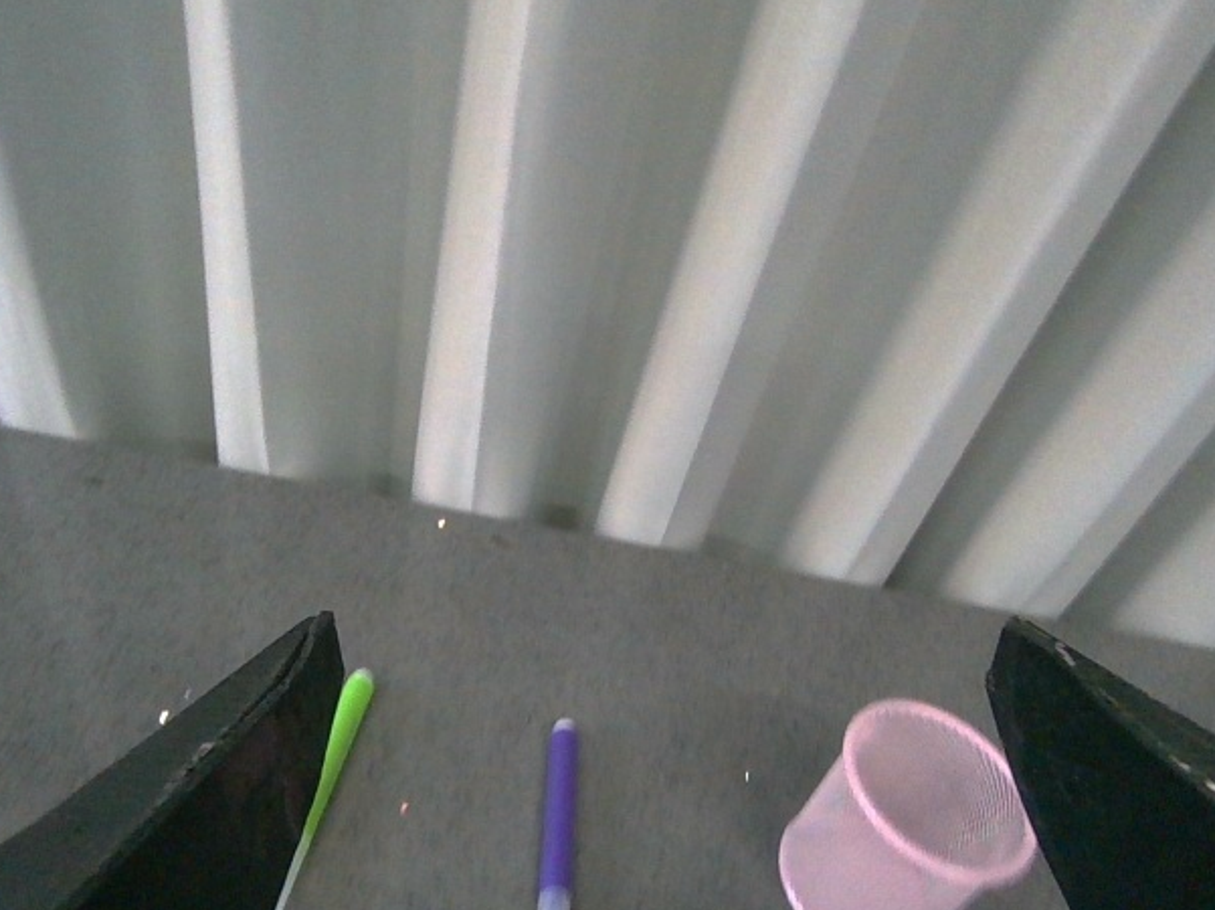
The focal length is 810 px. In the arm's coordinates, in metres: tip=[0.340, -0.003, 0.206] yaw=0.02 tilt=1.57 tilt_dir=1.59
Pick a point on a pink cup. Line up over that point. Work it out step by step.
Pink cup: pixel (918, 868)
Going straight down, the gripper lands: below the image
Error right in the image ≈ 0.177 m
Error up in the image ≈ 0.132 m
Image right, in the arm's axes = (cos(yaw), sin(yaw)) = (cos(0.02), sin(0.02)) = (1.000, 0.020)
Image up, in the arm's axes = (-sin(yaw), cos(yaw)) = (-0.020, 1.000)
Move = error right × image right + error up × image up = 0.177 × (1.000, 0.020) + 0.132 × (-0.020, 1.000) = (0.174, 0.136) m
Target = tip + move = (0.340, -0.003) + (0.174, 0.136) = (0.514, 0.133) m
Length of the move = √(0.174² + 0.136²) = 0.221 m
Lined up before moving (within 0.02 m)? 0.221 ≥ 0.02, so no
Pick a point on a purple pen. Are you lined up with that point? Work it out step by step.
Purple pen: pixel (565, 743)
Going straight down, the gripper lands: below the image
Error right in the image ≈ 0.038 m
Error up in the image ≈ 0.239 m
Image right, in the arm's axes = (cos(yaw), sin(yaw)) = (cos(0.02), sin(0.02)) = (1.000, 0.020)
Image up, in the arm's axes = (-sin(yaw), cos(yaw)) = (-0.020, 1.000)
Move = error right × image right + error up × image up = 0.038 × (1.000, 0.020) + 0.239 × (-0.020, 1.000) = (0.033, 0.240) m
Target = tip + move = (0.340, -0.003) + (0.033, 0.240) = (0.373, 0.237) m
Length of the move = √(0.033² + 0.240²) = 0.242 m
Lined up (within 0.02 m)? 0.242 ≥ 0.02, so no
